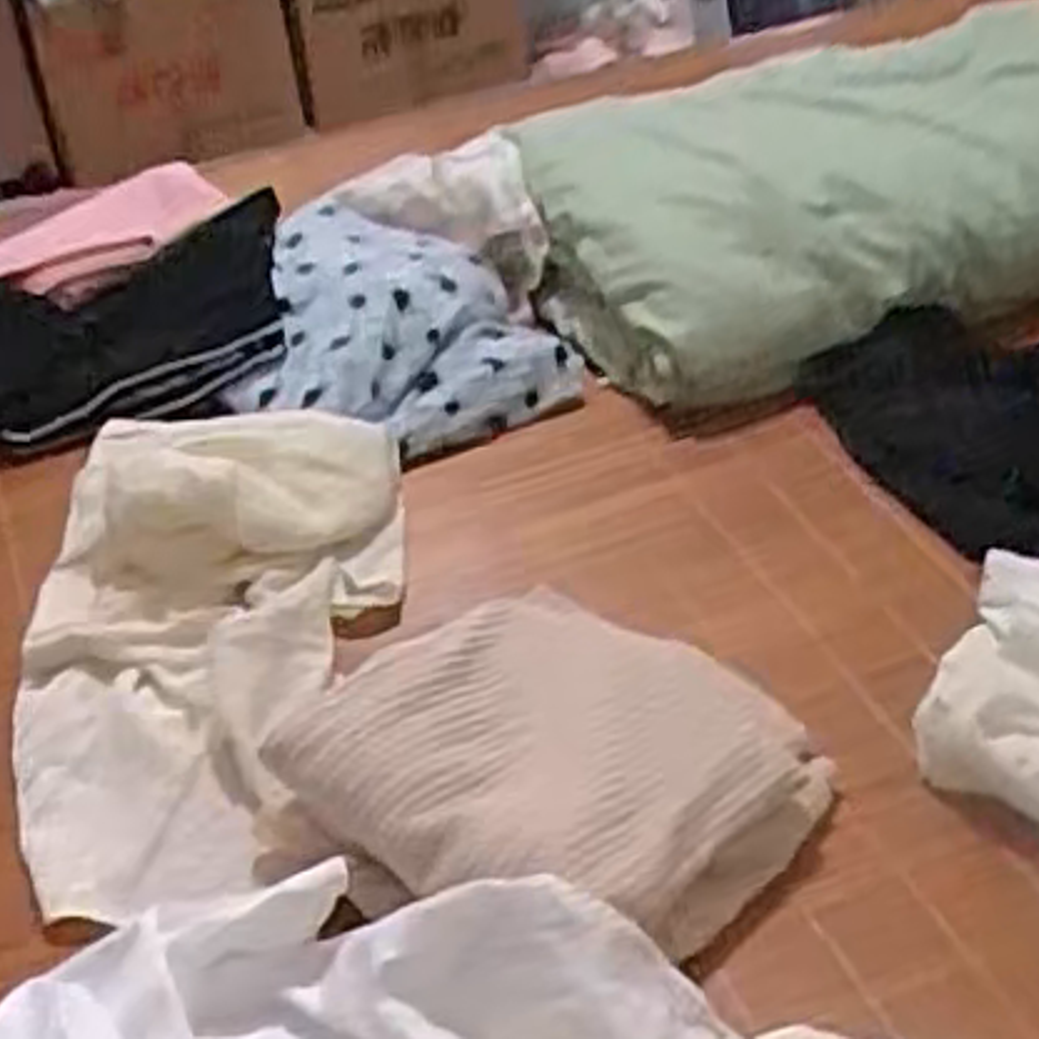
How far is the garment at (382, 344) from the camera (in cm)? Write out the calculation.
Endpoints: (272, 282), (585, 385)
Physical span ~ 27.6 cm
Span in pixels = sqrt((585 - 272)**2 + (385 - 282)**2) = 330 px
Focal length ~ 1480 px
Distance = focal length * physical span / span in pixels = 1480 * 27.6 / 330 = 123.8 cm
